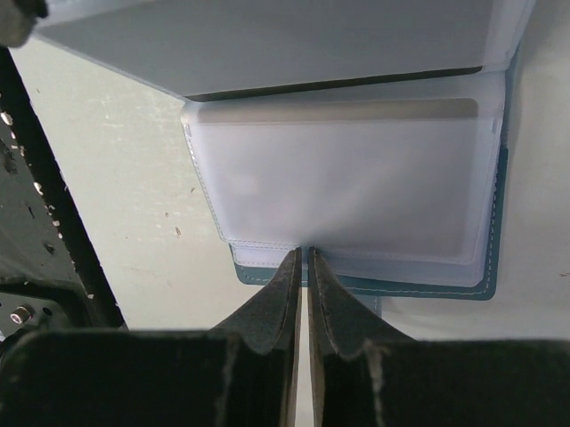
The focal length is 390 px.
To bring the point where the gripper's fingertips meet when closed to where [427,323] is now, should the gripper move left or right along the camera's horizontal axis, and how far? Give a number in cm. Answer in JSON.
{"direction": "right", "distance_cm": 5.1}

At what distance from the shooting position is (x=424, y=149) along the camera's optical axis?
4.38 inches

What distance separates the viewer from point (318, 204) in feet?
0.436

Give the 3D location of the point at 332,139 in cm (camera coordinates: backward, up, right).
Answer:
(-11.9, 2.3, 1.5)

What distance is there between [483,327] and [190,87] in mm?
137

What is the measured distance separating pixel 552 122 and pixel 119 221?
0.576ft

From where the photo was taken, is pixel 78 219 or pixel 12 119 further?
pixel 78 219

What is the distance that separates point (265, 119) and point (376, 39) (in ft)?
0.166

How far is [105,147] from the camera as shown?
0.540 ft

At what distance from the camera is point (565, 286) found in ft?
0.414

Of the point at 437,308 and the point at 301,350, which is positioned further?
the point at 301,350

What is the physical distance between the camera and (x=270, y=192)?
0.137 m

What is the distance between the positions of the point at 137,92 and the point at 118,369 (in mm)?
134

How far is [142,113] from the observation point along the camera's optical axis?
5.90 inches

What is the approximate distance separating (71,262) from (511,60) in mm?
217

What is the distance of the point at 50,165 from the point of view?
18.2cm

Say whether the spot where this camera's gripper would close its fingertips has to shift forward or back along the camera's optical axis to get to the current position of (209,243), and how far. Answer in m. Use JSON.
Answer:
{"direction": "forward", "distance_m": 0.023}

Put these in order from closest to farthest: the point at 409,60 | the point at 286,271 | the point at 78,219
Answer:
the point at 409,60 < the point at 286,271 < the point at 78,219

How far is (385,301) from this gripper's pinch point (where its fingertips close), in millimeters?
39

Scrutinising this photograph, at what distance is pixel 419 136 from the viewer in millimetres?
110

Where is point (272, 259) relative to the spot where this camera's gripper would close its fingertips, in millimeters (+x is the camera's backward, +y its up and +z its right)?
(-6, -1, -12)

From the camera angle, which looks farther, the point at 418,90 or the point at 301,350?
the point at 301,350

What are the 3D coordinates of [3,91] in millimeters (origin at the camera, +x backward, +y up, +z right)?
(-167, 51, -118)

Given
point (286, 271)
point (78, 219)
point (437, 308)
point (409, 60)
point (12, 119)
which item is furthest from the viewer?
point (78, 219)

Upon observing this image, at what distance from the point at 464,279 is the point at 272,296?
76 mm

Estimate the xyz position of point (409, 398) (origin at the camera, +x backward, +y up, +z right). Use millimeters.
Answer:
(-29, -15, 10)

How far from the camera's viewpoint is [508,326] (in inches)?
5.58
